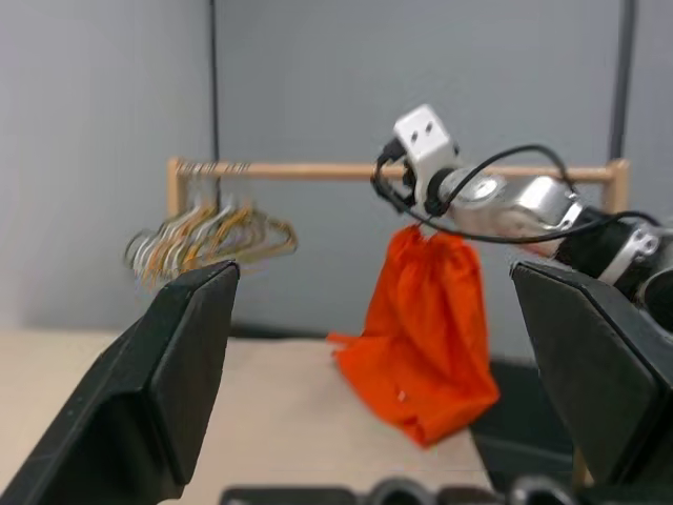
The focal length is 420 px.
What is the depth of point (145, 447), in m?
0.065
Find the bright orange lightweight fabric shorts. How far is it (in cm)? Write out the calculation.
Position in the image: (427, 330)
Endpoints: (381, 418), (479, 264)
Size in pixels = √((479 − 381)² + (418 − 264)²) = 183 px
True size ≈ 24.3 cm
Distance from the camera = focal length × true size / size in pixels = 420 × 24.3 / 183 = 55.8 cm
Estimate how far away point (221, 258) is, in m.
0.727
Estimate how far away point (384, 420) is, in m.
0.489
